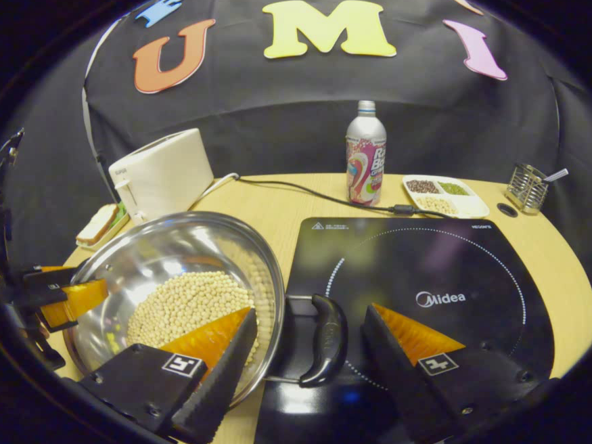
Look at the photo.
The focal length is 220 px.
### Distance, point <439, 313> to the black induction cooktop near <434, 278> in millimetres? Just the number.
42

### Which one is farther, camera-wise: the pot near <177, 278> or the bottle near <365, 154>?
bottle

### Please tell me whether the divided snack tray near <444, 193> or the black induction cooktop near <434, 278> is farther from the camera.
divided snack tray

